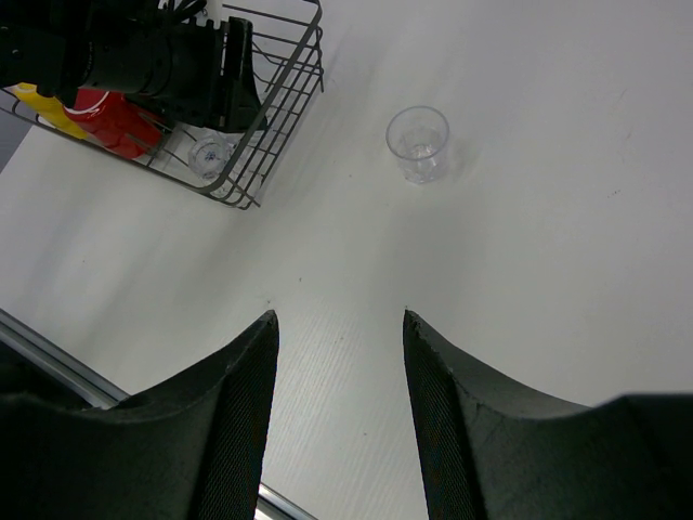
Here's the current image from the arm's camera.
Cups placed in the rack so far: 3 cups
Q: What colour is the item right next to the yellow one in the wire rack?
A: Red
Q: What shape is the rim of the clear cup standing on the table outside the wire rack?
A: The rim of the clear cup is round.
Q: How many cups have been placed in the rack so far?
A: 3 cups
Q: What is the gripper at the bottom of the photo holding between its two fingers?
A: It isn't holding anything; its fingers are apart with nothing between them.
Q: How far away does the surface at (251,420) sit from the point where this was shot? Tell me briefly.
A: Depth: 10.1 centimetres.
